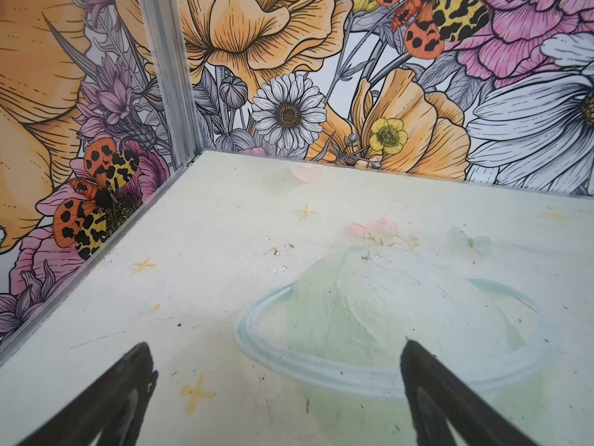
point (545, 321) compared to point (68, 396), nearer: point (68, 396)
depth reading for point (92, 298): 0.228m
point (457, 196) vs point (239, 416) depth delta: 0.207m
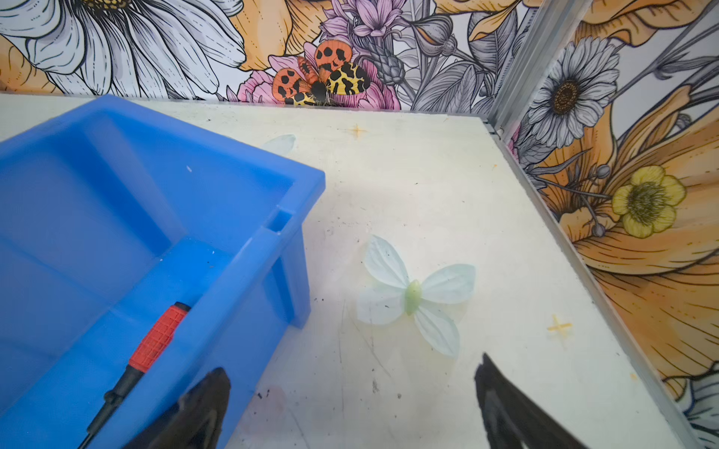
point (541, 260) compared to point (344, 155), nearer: point (541, 260)
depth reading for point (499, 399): 0.078m
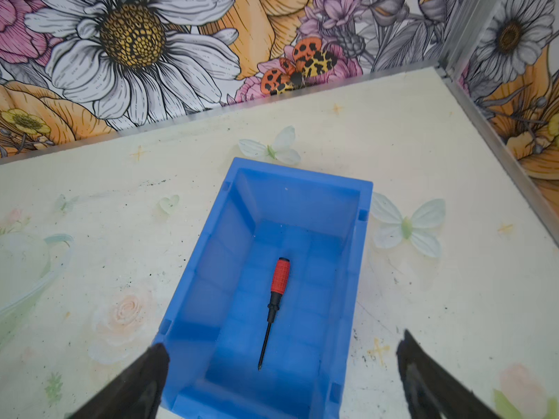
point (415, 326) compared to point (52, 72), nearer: point (415, 326)
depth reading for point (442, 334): 0.261m
